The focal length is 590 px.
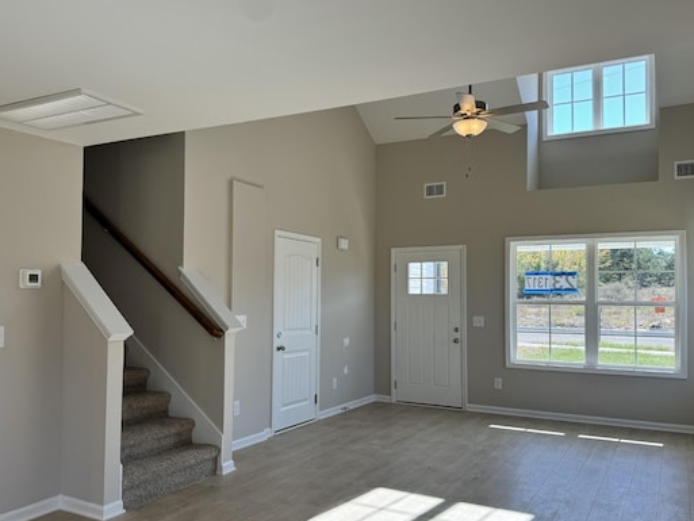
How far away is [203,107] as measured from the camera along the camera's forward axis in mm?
3304

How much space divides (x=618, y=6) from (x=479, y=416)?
18.4 ft

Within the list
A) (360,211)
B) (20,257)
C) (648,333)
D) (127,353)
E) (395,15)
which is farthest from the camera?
(360,211)

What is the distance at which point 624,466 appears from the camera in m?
4.93

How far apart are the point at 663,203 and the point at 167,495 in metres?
5.75

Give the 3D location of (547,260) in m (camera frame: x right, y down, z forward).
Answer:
(2.40, 0.00, 7.07)

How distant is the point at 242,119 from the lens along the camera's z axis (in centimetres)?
359

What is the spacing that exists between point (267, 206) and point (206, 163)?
2.93 ft

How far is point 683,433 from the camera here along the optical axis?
614 cm

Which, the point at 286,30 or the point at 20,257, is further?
the point at 20,257

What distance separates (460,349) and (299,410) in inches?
91.4

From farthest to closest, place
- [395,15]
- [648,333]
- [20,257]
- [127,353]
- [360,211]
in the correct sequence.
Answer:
[360,211], [648,333], [127,353], [20,257], [395,15]

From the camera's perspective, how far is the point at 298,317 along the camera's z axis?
6.30 metres

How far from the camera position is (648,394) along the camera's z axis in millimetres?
6397

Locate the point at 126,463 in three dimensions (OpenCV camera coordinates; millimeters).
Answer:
(-1569, 1445, 4108)

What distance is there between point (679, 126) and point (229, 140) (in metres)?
4.78

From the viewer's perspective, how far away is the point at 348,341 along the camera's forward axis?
7.29 metres

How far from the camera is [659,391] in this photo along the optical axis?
6.35 metres

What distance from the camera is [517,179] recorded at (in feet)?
23.6

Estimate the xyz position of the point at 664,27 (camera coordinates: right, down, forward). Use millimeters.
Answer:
(1233, -902, 2317)

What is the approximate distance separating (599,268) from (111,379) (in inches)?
214

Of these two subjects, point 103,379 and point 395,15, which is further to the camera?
point 103,379

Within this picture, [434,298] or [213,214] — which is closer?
[213,214]
